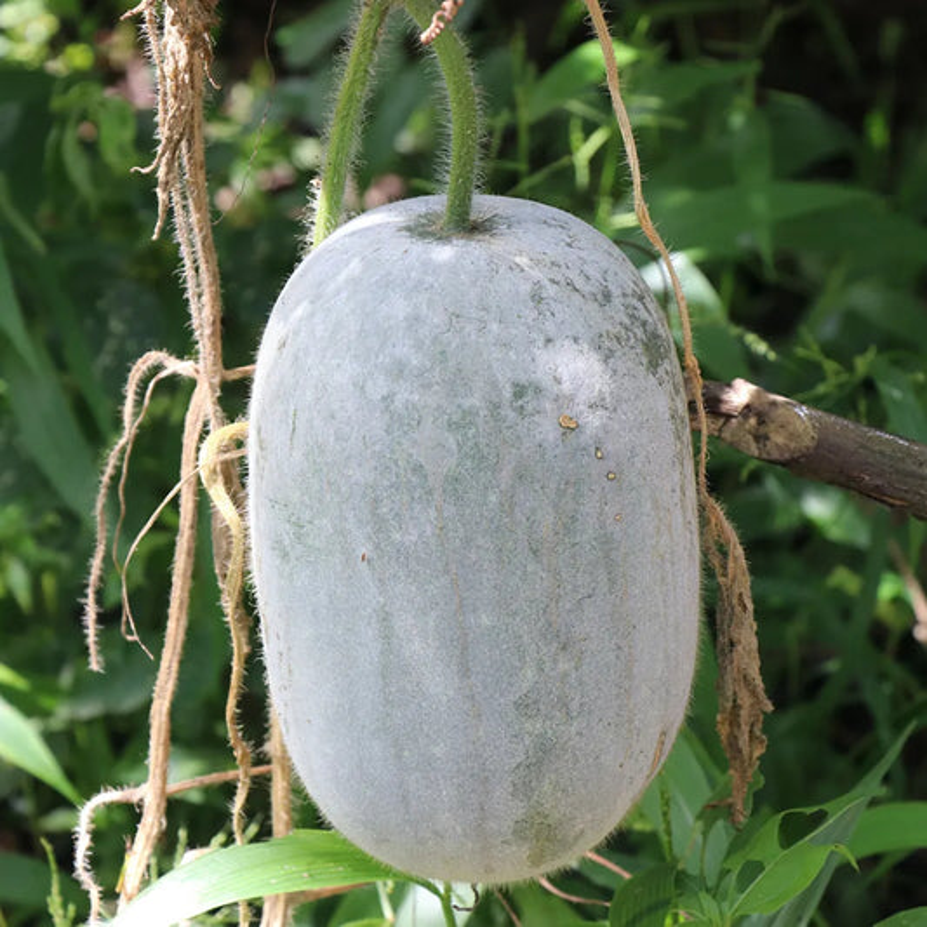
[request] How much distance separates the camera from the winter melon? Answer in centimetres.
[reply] approx. 75.4 cm
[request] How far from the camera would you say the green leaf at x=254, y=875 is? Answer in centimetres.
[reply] approx. 90.7 cm
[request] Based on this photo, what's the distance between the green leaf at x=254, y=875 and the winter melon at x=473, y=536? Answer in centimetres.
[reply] approx. 24.0 cm
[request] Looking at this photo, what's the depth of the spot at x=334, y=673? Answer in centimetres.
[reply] approx. 78.1 cm
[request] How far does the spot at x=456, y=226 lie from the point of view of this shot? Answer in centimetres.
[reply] approx. 79.6 cm
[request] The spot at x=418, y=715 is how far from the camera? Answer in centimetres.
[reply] approx. 77.1 cm
